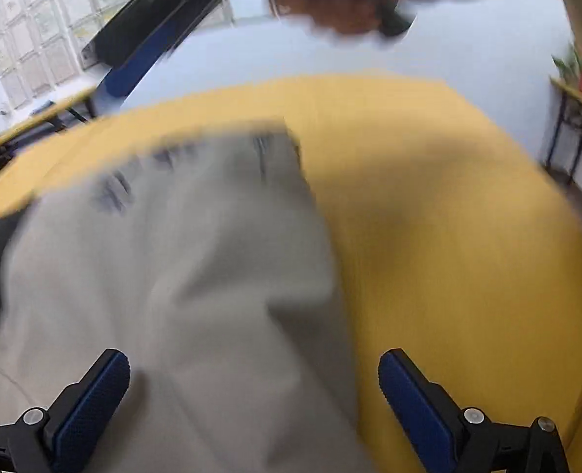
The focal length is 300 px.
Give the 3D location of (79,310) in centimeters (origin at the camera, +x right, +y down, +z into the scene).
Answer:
(-10.7, 3.6, 12.4)

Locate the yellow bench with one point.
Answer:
(465, 261)

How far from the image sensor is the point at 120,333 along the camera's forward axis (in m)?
0.12

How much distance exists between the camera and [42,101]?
4.508ft

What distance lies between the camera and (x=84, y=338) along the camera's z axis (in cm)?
11.5

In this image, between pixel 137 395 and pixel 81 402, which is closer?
pixel 81 402

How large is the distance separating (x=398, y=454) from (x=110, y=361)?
111mm

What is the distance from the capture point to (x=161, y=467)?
0.07 meters

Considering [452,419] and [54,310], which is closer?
[452,419]

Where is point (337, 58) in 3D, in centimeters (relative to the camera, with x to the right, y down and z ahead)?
(26.3, -93.1, 138.3)

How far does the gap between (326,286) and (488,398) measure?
3.58 inches

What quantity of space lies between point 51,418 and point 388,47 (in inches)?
67.92

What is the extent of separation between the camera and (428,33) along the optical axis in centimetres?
120.5

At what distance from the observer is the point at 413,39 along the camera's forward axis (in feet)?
4.07

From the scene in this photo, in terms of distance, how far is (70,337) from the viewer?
11.6 centimetres

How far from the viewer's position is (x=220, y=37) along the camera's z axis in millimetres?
1327

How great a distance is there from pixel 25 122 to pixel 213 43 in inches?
52.25

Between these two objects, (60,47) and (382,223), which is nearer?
(382,223)
